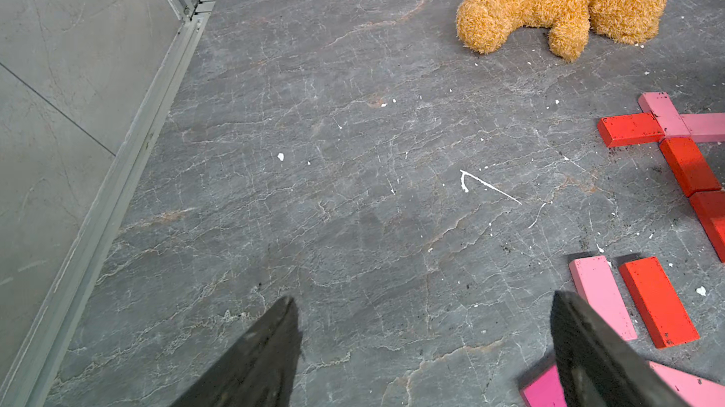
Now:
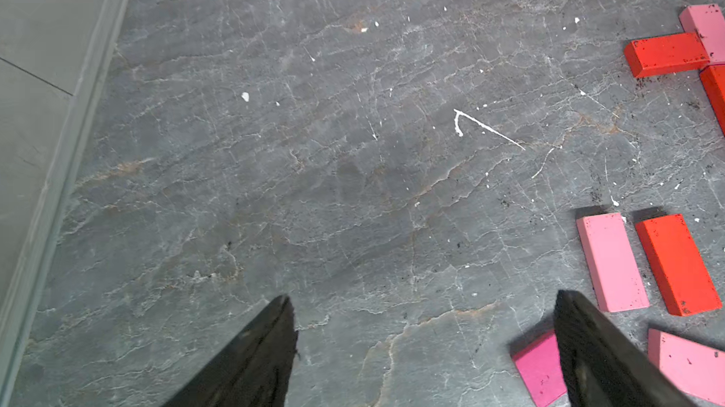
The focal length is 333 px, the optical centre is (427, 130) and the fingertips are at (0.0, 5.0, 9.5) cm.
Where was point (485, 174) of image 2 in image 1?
[489, 224]
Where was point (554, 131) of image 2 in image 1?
[544, 189]
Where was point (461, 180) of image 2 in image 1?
[468, 229]
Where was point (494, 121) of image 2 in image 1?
[494, 180]
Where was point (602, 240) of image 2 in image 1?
[592, 280]
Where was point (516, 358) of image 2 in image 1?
[524, 389]
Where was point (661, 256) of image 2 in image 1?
[643, 294]
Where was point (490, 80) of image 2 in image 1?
[490, 147]
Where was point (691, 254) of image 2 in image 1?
[669, 292]
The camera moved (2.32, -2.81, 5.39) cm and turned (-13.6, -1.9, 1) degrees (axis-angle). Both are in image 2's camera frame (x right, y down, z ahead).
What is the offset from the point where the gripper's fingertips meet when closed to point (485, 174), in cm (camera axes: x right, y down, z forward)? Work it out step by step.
In image 1: (489, 224)
Lens distortion: small, but non-square pixels can throw off triangulation
Depth by eye: about 27.7 cm
Right of the camera: about 4.9 cm
Down from the camera: about 3.4 cm
From the fingertips = (right, down, depth) - fingertips = (4.9, 3.4, 27.7) - (0.0, 5.0, 9.5) = (4.9, -1.6, 18.2) cm
Would the fingertips close on that exact spot? no
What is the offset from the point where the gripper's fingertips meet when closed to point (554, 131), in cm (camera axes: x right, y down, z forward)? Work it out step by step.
In image 1: (544, 189)
Lens distortion: small, but non-square pixels can throw off triangulation
Depth by eye: about 28.8 cm
Right of the camera = (x - centre x) * depth / focal length = (554 - 427) * 28.8 / 333 = 11.0 cm
Down from the camera = (y - centre y) * depth / focal length = (131 - 130) * 28.8 / 333 = 0.1 cm
From the fingertips = (right, down, depth) - fingertips = (11.0, 0.1, 28.8) - (0.0, 5.0, 9.5) = (11.0, -4.9, 19.3) cm
Would the fingertips close on that exact spot? no
